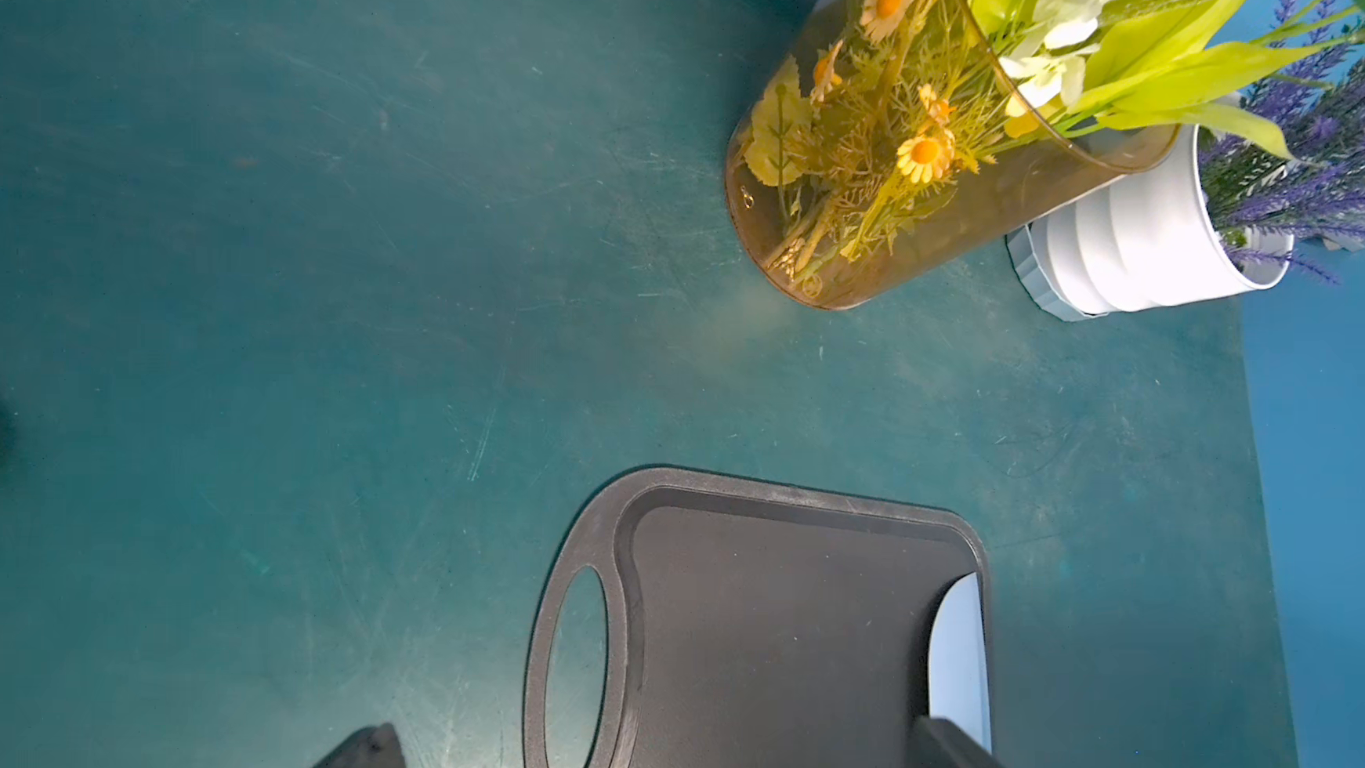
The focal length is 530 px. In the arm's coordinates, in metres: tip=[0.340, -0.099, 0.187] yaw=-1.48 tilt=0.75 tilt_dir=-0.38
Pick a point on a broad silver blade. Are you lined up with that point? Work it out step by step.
Broad silver blade: pixel (957, 642)
Going straight down, the gripper lands at: (517, 603)
Offset right in the image ≈ 0.287 m
Offset up in the image ≈ -0.038 m
Image right, in the arm's axes = (cos(yaw), sin(yaw)) = (cos(-1.48), sin(-1.48)) = (0.091, -0.996)
Image up, in the arm's axes = (-sin(yaw), cos(yaw)) = (0.996, 0.091)
Move = offset right * image right + offset up * image up = 0.287 * (0.091, -0.996) + (-0.038) * (0.996, 0.091) = (-0.012, -0.289) m
Target = tip + move = (0.340, -0.099) + (-0.012, -0.289) = (0.328, -0.388) m
Length of the move = sqrt((-0.012)^2 + (-0.289)^2) = 0.289 m
Lined up (within 0.02 m)? 0.289 >= 0.02, so no
